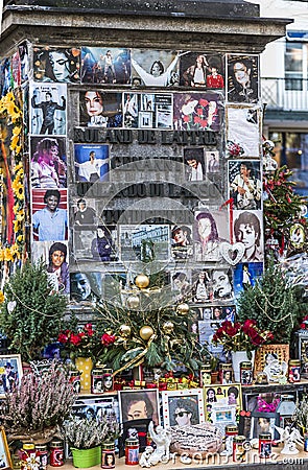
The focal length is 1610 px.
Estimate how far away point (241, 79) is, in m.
12.67
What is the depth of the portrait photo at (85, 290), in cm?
1206.2
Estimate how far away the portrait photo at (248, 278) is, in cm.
1257.1
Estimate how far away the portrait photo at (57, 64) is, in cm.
1202.9
